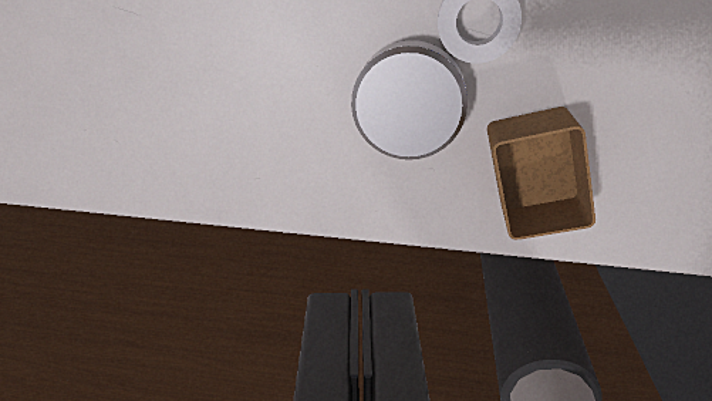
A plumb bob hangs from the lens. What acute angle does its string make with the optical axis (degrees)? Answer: 26 degrees
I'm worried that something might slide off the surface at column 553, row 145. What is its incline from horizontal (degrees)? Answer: 0 degrees
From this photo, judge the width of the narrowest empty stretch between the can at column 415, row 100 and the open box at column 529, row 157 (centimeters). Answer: 2.3cm
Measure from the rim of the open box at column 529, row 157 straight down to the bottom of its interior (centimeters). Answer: 5.0cm
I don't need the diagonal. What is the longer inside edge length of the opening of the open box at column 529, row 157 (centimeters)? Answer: 7.5cm
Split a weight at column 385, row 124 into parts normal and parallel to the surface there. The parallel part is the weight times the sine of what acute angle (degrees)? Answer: 0 degrees
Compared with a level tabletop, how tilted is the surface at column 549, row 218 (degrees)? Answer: 90 degrees
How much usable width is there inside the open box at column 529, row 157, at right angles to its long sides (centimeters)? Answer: 5.8cm
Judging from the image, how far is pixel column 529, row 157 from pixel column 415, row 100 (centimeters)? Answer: 10.9cm
